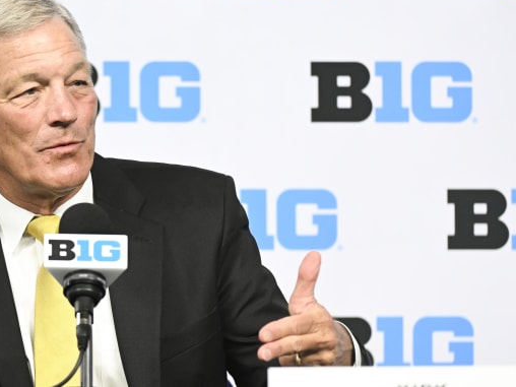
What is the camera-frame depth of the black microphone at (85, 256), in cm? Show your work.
Opposite edges: (114, 224), (63, 291)
Actual size across the view ≈ 9.2 cm
Apparent size = sqrt((114 - 63)^2 + (291 - 224)^2) = 84 px
Focal length ≈ 4190 px
Distance = focal length * actual size / apparent size = 4190 * 9.2 / 84 = 458.9 cm
